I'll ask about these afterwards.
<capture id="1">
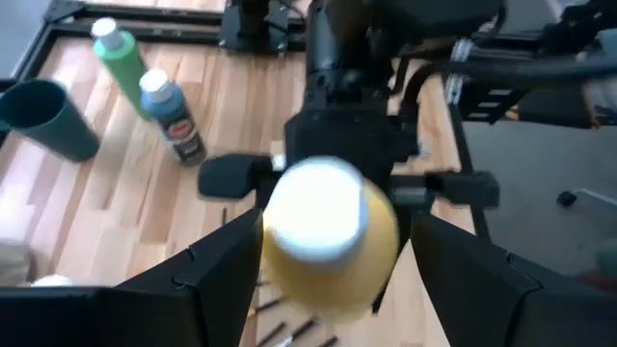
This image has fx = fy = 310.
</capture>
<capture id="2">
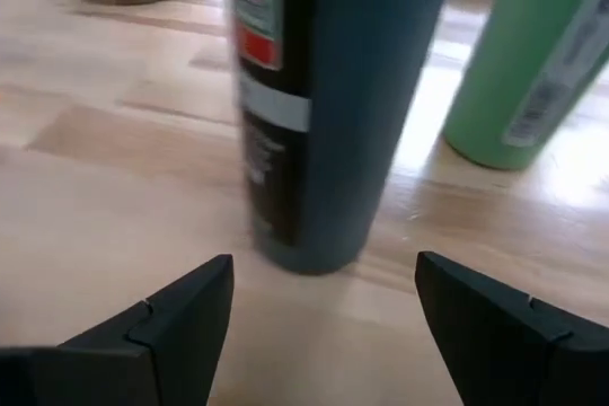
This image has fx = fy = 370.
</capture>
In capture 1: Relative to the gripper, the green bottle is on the left.
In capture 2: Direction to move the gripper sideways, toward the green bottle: right.
